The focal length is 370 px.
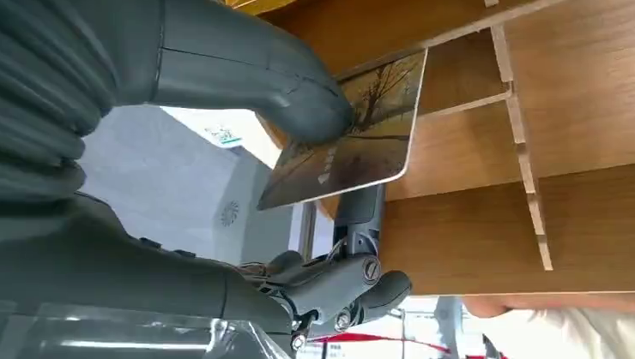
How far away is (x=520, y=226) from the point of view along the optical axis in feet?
0.650

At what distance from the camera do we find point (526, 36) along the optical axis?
0.497ft

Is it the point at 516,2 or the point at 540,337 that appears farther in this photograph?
the point at 540,337

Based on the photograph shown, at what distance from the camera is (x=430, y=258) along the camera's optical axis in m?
0.216

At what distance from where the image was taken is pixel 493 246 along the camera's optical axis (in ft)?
0.658

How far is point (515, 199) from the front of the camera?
0.207 m

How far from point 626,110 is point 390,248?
5.51 inches

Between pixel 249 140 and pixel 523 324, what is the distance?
0.424 meters

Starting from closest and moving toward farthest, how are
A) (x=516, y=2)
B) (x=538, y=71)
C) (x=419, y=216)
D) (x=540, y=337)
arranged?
(x=516, y=2) < (x=538, y=71) < (x=419, y=216) < (x=540, y=337)

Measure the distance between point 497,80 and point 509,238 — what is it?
0.107 meters

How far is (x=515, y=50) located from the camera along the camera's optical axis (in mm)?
157

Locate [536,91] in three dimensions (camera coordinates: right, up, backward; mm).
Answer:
(102, 41, -168)

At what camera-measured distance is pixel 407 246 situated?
228 millimetres

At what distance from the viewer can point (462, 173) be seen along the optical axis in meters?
0.216

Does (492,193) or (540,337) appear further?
(540,337)

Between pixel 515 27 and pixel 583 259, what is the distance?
0.116 meters

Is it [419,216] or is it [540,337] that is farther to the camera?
[540,337]

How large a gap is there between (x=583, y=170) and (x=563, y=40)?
0.265ft

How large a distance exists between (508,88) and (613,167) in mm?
114

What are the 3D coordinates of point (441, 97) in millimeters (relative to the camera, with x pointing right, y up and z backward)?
(47, 31, -139)

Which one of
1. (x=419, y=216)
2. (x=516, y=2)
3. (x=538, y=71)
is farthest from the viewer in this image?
(x=419, y=216)

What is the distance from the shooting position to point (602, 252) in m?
0.172

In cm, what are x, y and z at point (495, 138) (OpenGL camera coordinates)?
(9.4, 2.2, -19.2)
